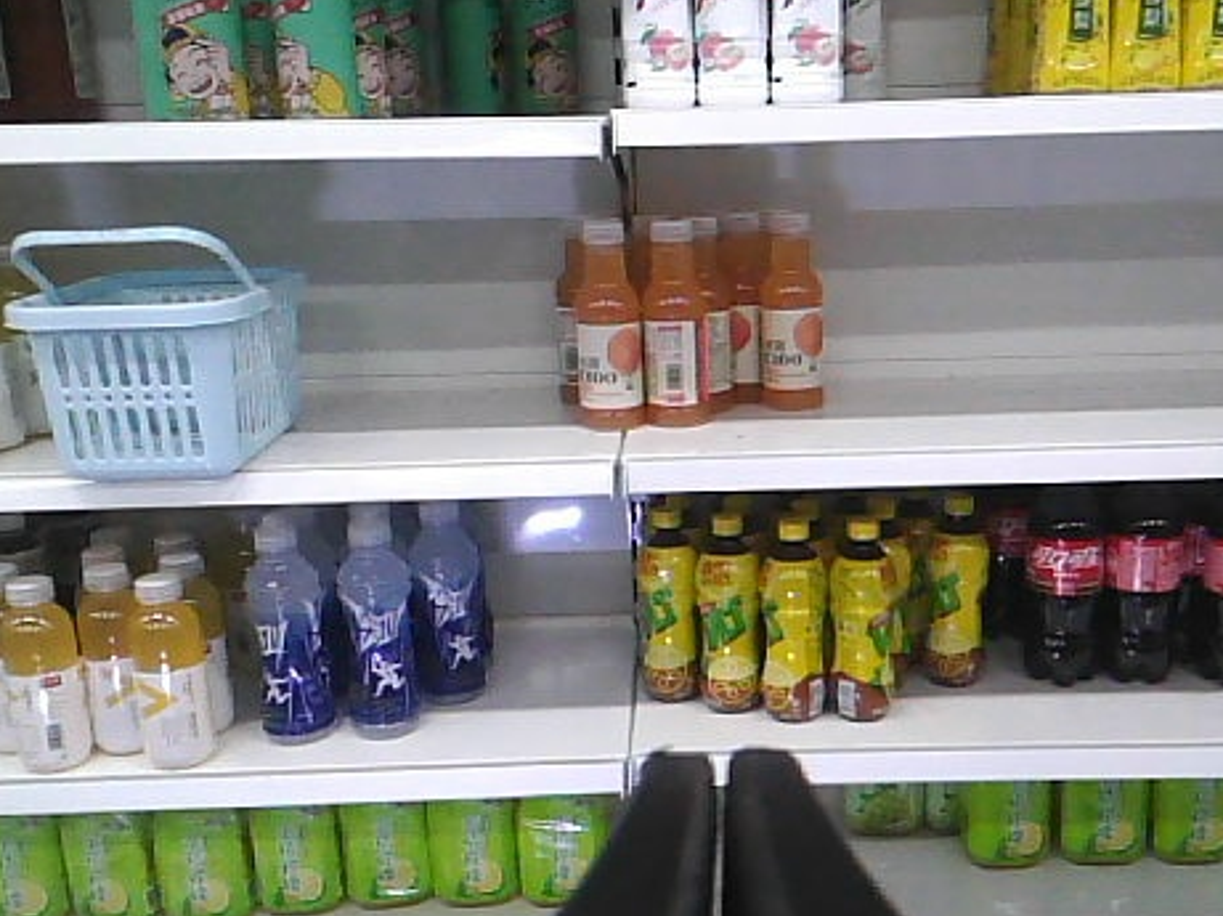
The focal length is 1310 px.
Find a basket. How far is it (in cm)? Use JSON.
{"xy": [155, 357], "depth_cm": 109.0}
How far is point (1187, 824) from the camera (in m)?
1.25
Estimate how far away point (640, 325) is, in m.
1.26
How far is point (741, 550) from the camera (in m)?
1.29
